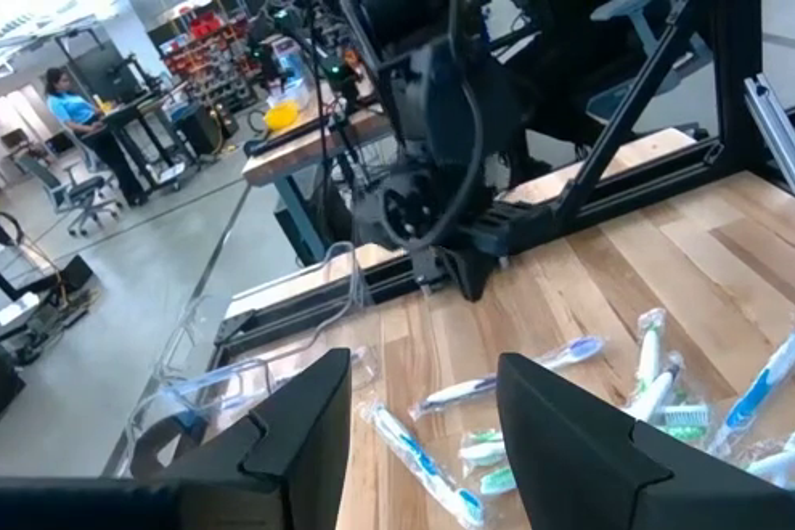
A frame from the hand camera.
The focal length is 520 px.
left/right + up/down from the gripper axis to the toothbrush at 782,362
30.8 cm right; 13.5 cm down

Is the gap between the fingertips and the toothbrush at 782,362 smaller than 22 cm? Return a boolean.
false

